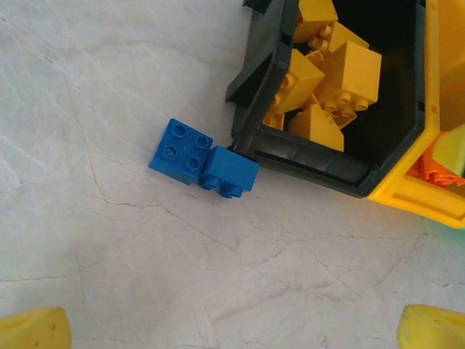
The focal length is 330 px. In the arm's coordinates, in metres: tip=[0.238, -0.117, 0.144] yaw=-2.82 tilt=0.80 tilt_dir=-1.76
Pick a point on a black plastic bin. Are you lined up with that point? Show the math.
Black plastic bin: at (390, 22)
Going straight down, the gripper lands at: (141, 296)
Error right in the picture ≈ 0.173 m
Error up in the picture ≈ 0.208 m
Picture right, in the arm's axes = (cos(yaw), sin(yaw)) = (cos(-2.82), sin(-2.82)) = (-0.949, -0.316)
Picture up, in the arm's axes = (-sin(yaw), cos(yaw)) = (0.316, -0.949)
Move = error right × picture right + error up × picture up = 0.173 × (-0.949, -0.316) + 0.208 × (0.316, -0.949) = (-0.098, -0.252) m
New position = tip + move = (0.238, -0.117) + (-0.098, -0.252) = (0.140, -0.369) m
Distance to move = √((-0.098)² + (-0.252)²) = 0.270 m
Lined up (within 0.02 m)? 0.270 ≥ 0.02, so no
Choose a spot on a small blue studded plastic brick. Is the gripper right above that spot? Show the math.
Small blue studded plastic brick: at (182, 151)
Going straight down, the gripper lands at: (141, 296)
Error right in the picture ≈ 0.017 m
Error up in the picture ≈ 0.089 m
Picture right, in the arm's axes = (cos(yaw), sin(yaw)) = (cos(-2.82), sin(-2.82)) = (-0.949, -0.316)
Picture up, in the arm's axes = (-sin(yaw), cos(yaw)) = (0.316, -0.949)
Move = error right × picture right + error up × picture up = 0.017 × (-0.949, -0.316) + 0.089 × (0.316, -0.949) = (0.012, -0.090) m
New position = tip + move = (0.238, -0.117) + (0.012, -0.090) = (0.250, -0.207) m
Distance to move = √(0.012² + (-0.090)²) = 0.091 m
Lined up (within 0.02 m)? 0.091 ≥ 0.02, so no
